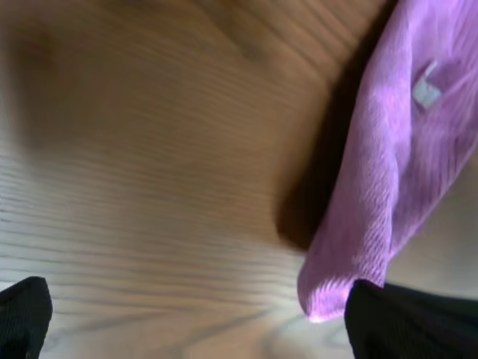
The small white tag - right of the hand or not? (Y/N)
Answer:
Y.
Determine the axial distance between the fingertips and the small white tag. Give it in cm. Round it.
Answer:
Roughly 21 cm ahead of the tips.
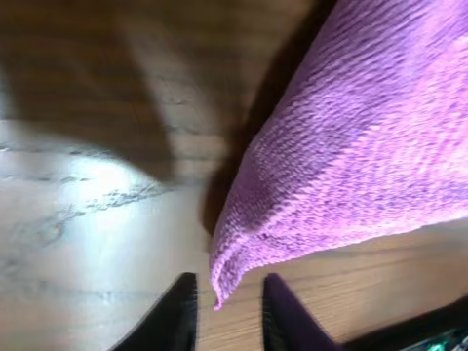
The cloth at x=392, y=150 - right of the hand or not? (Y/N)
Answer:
Y.
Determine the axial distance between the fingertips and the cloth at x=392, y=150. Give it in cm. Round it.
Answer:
Roughly 6 cm ahead of the tips.
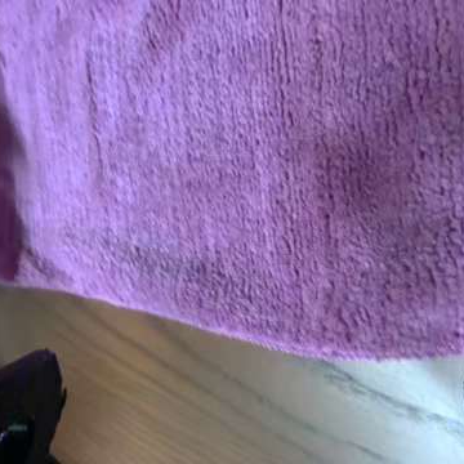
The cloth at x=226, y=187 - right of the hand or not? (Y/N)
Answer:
N.
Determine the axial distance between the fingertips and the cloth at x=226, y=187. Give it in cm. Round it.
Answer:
Roughly 8 cm ahead of the tips.
